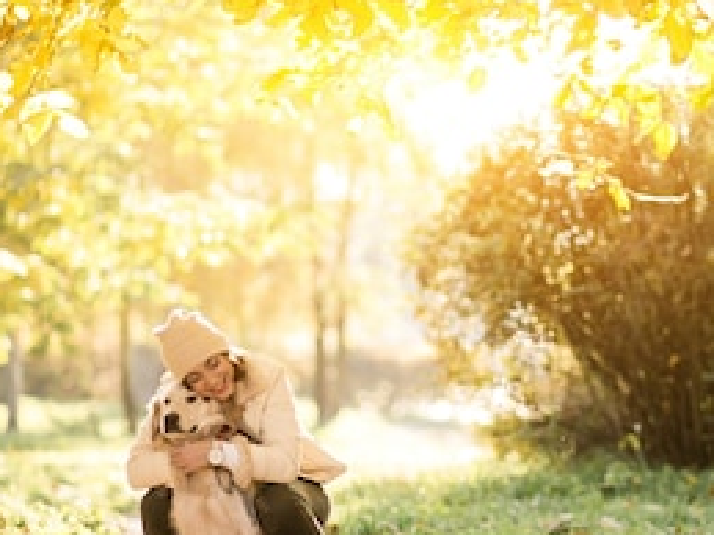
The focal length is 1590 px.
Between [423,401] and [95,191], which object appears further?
[423,401]

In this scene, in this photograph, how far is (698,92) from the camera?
25.0ft

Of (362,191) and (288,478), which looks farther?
(362,191)

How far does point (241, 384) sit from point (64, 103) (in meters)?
1.46

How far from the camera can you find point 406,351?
52308 mm

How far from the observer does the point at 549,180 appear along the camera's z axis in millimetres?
13957

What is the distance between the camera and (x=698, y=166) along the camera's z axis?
14.0 metres

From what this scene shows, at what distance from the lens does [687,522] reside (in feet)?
34.7

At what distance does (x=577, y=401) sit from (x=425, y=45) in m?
6.40

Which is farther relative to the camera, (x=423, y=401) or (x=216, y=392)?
(x=423, y=401)

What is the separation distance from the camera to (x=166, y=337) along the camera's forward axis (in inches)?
277

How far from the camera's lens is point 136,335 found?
4731 cm

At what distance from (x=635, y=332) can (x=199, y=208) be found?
629cm

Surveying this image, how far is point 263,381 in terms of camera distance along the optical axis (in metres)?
7.21

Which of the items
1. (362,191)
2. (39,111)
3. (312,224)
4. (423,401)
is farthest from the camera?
(423,401)

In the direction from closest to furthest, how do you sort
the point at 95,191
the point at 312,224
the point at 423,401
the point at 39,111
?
the point at 39,111 < the point at 95,191 < the point at 312,224 < the point at 423,401

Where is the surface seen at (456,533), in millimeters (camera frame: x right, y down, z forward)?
(656, 1758, 10498)

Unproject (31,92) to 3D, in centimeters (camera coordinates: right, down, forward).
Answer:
(-143, -78, 722)

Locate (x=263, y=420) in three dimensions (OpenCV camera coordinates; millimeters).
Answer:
(-413, 681, 7161)

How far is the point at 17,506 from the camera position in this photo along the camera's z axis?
11.6m

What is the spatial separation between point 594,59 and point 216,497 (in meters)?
3.12

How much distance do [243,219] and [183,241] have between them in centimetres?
105

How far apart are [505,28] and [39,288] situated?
8882 millimetres
